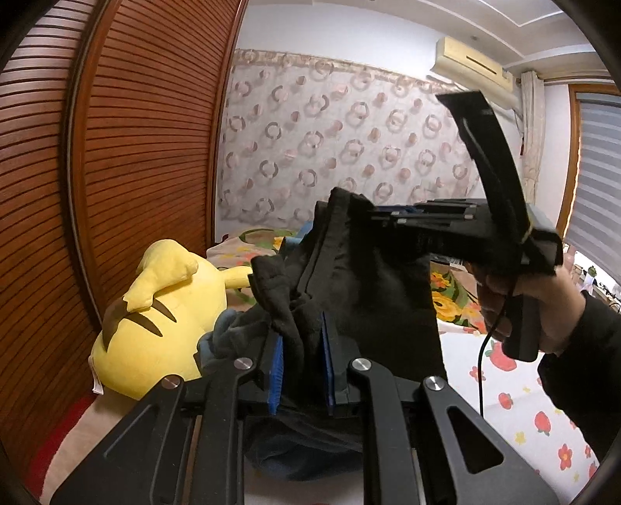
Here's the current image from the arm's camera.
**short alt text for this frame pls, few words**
Gripper holding dark cloth over a bed

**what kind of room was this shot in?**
It looks like a bedroom, with a bed, a patterned curtain and a wall-mounted air conditioner.

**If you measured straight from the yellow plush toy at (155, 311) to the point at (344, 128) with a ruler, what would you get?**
Roughly 179 cm.

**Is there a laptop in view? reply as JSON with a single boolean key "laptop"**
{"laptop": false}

